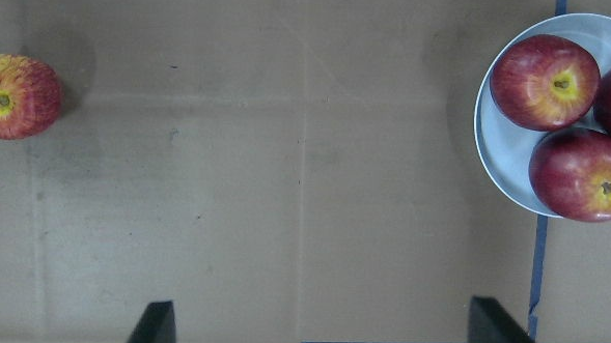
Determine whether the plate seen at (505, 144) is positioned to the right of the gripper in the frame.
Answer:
Yes
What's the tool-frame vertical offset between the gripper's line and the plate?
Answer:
Up: 0.02 m
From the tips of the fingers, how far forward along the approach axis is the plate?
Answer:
0.29 m
